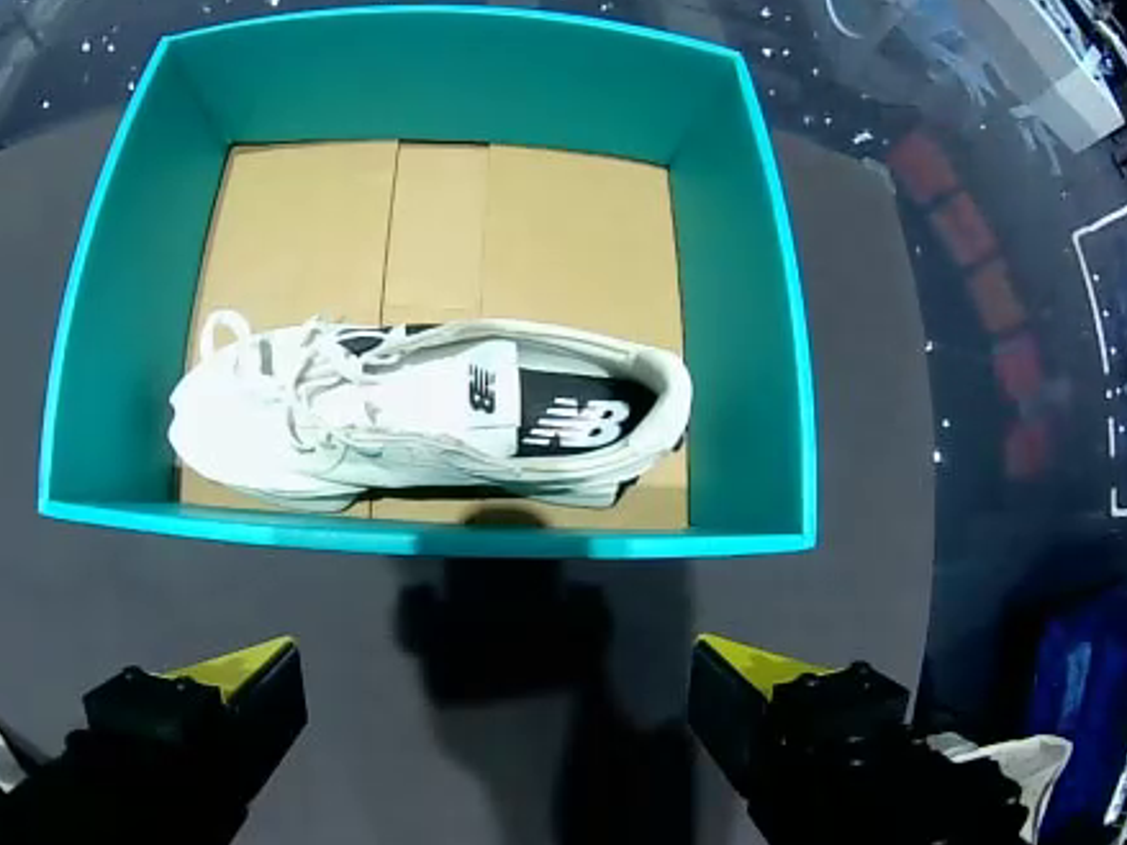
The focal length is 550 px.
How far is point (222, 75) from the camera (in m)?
0.268
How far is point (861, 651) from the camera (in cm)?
36.0
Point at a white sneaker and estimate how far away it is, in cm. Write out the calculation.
Pixel: (317, 414)
Edge pixels: (427, 485), (433, 326)
Apparent size = √((433 − 427)² + (485 − 326)²) = 159 px
True size ≈ 7.5 cm
Distance = focal length × true size / apparent size = 550 × 7.5 / 159 = 25.9 cm
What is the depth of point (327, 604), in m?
0.334
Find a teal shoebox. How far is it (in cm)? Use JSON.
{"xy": [363, 73], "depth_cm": 28.6}
